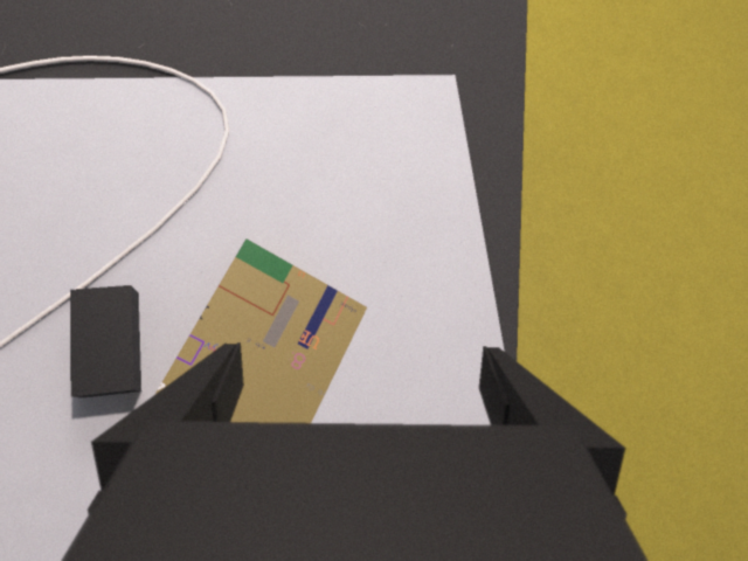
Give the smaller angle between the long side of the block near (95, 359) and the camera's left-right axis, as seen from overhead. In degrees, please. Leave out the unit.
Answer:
83
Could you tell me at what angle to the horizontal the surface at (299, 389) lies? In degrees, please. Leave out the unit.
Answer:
11
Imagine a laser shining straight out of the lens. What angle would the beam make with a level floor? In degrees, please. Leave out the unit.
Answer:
73
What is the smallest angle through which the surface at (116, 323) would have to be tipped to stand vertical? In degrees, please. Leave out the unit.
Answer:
90
